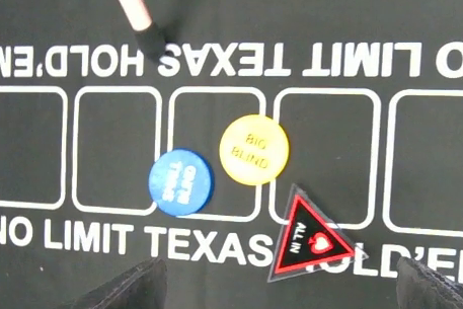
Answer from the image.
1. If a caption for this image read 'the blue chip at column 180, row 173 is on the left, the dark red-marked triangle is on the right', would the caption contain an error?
no
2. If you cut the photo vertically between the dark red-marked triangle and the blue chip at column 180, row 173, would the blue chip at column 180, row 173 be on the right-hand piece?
no
